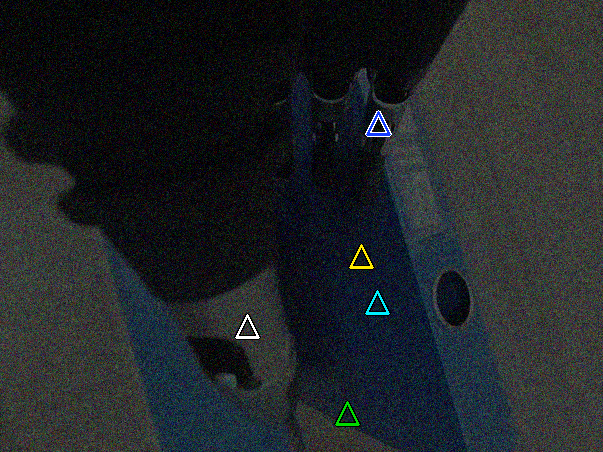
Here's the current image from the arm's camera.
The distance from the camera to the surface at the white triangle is 69mm.
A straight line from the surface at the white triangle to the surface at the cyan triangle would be 89mm long.
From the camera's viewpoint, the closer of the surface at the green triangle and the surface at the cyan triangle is the surface at the cyan triangle.
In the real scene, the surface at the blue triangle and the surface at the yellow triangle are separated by 63mm, point to point.
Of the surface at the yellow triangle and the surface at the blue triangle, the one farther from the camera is the surface at the yellow triangle.
